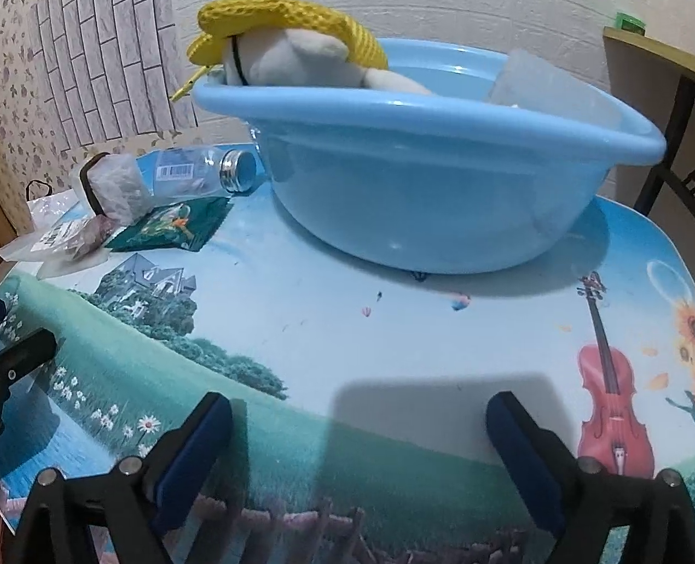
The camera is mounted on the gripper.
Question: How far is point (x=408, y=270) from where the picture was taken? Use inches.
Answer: 6.0

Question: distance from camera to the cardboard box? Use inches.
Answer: Not in view

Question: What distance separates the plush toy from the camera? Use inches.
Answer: 3.8

